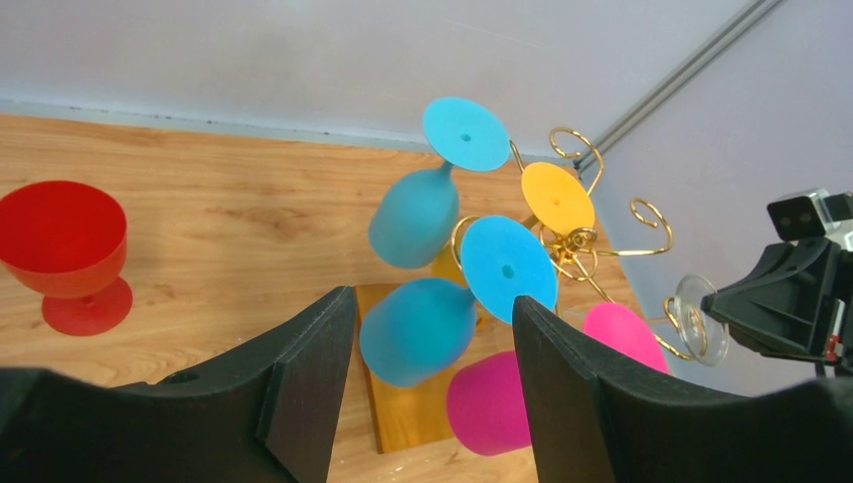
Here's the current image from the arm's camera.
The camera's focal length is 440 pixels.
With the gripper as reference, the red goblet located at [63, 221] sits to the left.
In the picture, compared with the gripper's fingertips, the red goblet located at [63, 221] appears higher.
